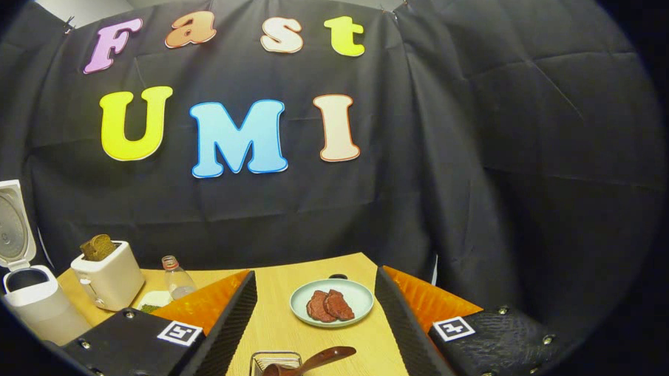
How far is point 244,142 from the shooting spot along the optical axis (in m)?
0.74

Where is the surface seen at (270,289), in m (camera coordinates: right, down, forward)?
(-0.164, 0.316, 0.572)

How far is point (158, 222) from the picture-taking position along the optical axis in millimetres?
664

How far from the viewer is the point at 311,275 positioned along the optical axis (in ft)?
2.15

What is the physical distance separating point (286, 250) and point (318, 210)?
20.2 centimetres

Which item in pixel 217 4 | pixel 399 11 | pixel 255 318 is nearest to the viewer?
pixel 255 318

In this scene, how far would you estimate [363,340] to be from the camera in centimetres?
37.5

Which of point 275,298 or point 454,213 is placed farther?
point 454,213

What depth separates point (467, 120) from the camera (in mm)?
722

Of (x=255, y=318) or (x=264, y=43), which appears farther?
(x=264, y=43)

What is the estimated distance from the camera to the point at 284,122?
0.78m

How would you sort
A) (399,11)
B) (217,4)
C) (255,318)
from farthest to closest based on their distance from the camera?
(399,11), (217,4), (255,318)

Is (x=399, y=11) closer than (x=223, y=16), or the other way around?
(x=223, y=16)

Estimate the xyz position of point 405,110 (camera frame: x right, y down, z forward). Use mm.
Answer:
(288, -342, 870)

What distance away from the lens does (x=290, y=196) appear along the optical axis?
80.4 cm

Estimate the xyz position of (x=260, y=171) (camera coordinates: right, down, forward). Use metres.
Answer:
(-0.246, -0.060, 0.766)

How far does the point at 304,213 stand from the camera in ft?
2.70

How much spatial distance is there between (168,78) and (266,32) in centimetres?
43.6

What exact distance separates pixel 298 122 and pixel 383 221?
1.745ft

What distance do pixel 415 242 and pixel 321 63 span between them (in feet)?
2.85

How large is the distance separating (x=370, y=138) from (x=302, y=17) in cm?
67.2

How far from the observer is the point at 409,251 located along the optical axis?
0.89 metres

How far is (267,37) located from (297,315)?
103.2cm
